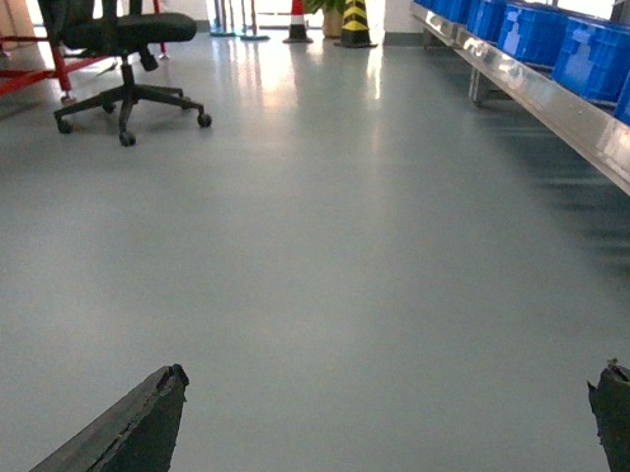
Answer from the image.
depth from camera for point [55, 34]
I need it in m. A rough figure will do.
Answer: 2.03 meters.
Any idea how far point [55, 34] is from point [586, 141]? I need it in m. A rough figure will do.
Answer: 1.92 meters.
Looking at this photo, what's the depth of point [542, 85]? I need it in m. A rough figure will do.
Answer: 1.36 meters.
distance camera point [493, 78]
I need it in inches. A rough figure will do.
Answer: 71 inches.
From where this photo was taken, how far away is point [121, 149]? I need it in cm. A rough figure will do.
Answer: 206 centimeters.
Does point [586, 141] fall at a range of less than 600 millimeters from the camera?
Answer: No.
